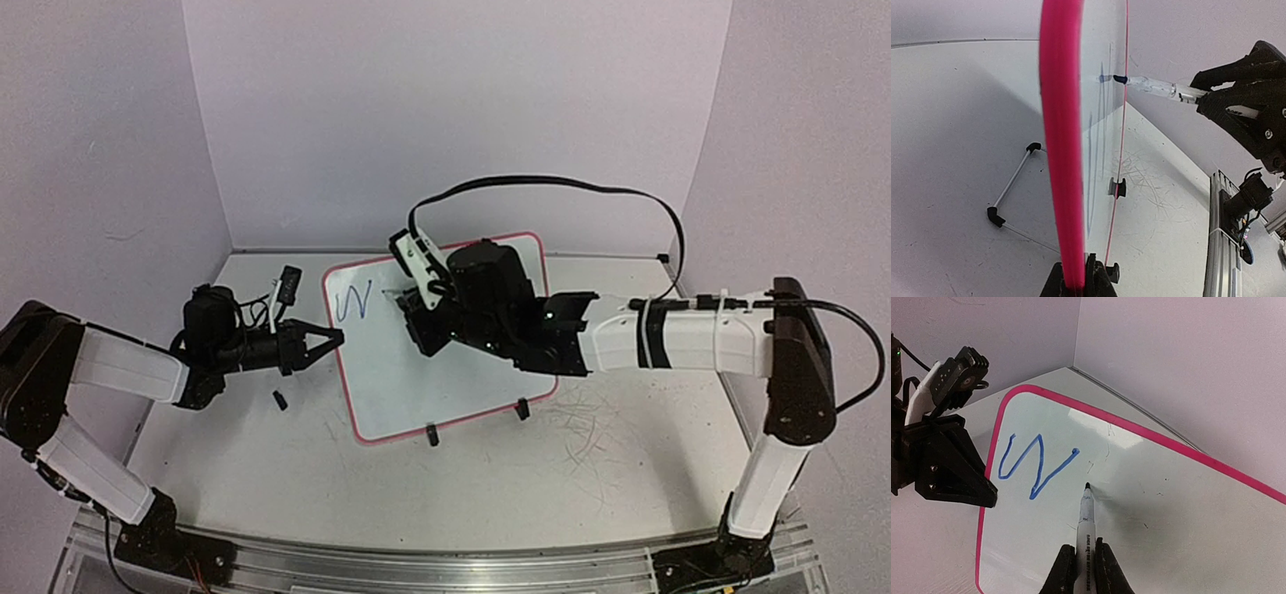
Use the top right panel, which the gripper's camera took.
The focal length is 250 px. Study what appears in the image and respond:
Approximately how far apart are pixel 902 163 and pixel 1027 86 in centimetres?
32.4

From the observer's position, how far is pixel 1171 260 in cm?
37.8

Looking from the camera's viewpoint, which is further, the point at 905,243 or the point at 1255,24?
the point at 1255,24

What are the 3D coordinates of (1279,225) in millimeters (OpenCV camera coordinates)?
(674, 276, 691)

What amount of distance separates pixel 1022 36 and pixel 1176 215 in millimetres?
649

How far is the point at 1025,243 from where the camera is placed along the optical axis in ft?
0.878

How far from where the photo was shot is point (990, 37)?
1.952 feet

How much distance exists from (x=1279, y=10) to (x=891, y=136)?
915 millimetres

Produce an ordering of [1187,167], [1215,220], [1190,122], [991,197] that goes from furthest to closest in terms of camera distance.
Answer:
[1190,122] > [1187,167] > [1215,220] > [991,197]

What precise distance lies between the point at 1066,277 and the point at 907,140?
0.293 m

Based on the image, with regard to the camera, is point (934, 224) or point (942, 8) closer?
point (934, 224)

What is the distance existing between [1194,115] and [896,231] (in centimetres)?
77.6

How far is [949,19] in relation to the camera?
1.471 feet

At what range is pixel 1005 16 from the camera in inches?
23.04

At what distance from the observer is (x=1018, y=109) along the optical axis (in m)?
0.440

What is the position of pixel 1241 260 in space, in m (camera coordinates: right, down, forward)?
(0.354, 0.259, 0.476)

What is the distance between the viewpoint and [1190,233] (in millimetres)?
463

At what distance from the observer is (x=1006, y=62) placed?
21.34 inches

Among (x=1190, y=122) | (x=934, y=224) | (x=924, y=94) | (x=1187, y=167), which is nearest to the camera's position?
(x=934, y=224)

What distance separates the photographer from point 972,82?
41.7cm

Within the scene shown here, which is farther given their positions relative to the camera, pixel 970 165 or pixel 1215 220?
pixel 1215 220

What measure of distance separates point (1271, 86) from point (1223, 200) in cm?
60.6

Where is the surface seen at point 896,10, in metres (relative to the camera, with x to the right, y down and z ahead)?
(-0.355, -0.254, 0.326)
